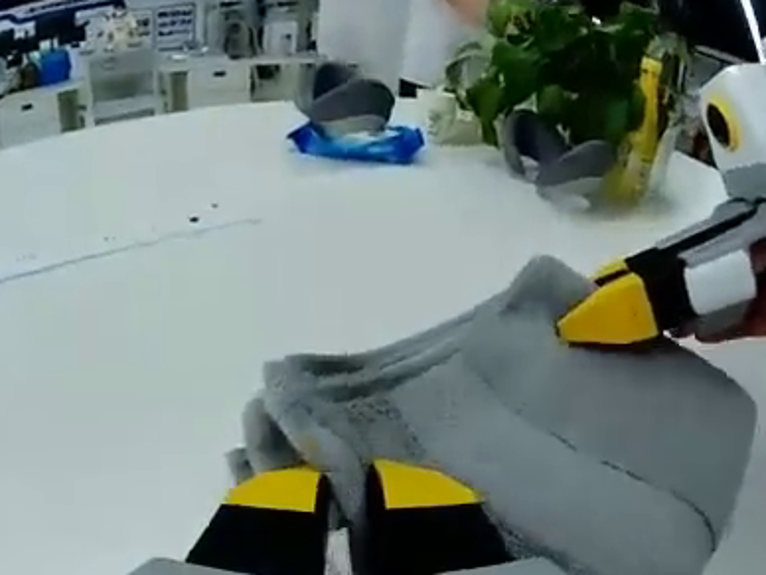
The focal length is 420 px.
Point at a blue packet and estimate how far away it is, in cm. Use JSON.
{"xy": [393, 147], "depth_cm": 52.3}
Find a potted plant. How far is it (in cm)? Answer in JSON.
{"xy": [601, 80], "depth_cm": 44.7}
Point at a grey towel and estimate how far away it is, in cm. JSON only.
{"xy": [605, 459], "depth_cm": 12.9}
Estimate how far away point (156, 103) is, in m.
2.13
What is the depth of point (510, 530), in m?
0.11
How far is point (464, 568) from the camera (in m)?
0.06
